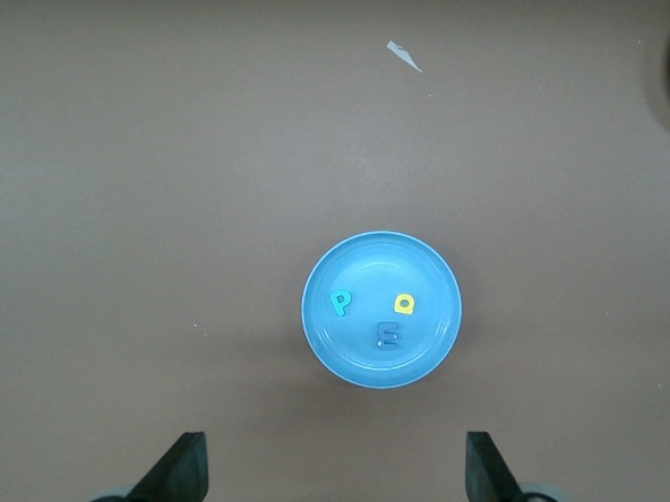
[request] distance from fingertips to the blue plate at pixel (380, 300)? (Unit: centimeters) Leave out the unit.
[reply] 39.7
